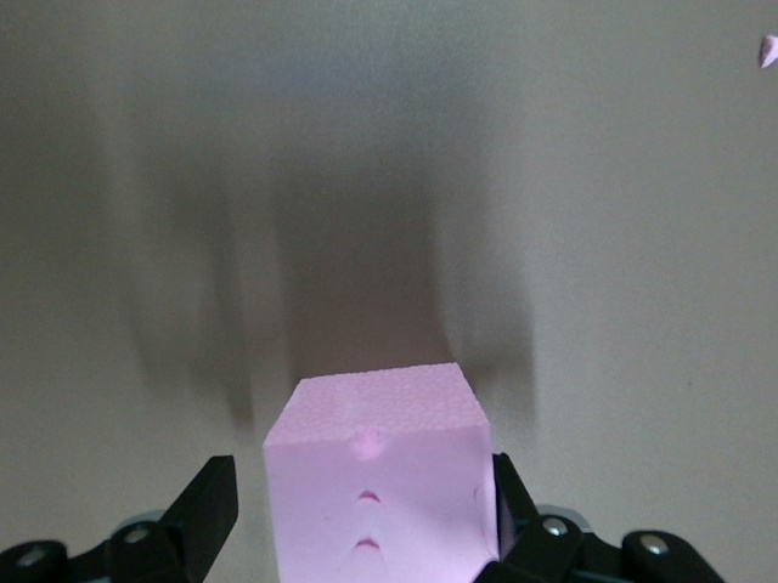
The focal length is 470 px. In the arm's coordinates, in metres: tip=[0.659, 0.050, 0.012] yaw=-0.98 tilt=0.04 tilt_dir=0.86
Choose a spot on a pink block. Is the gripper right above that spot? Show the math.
Pink block: pixel (378, 487)
Spot straight below the gripper: (360, 464)
Gap right in the image ≈ 0.008 m
Gap up in the image ≈ 0.012 m (as if seen from straight overhead; perspective puts the point's pixel below the landing spot)
Image right, in the arm's axes = (cos(yaw), sin(yaw)) = (cos(-0.98), sin(-0.98)) = (0.557, -0.830)
Image up, in the arm's axes = (-sin(yaw), cos(yaw)) = (0.830, 0.557)
Move = gap right × image right + gap up × image up = 0.008 × (0.557, -0.830) + 0.012 × (0.830, 0.557) = (0.014, 0.000) m
Target = tip + move = (0.659, 0.050) + (0.014, 0.000) = (0.673, 0.050) m
Distance to move = √(0.014² + 0.000²) = 0.014 m
Lined up (within 0.02 m)? 0.014 < 0.02, so yes
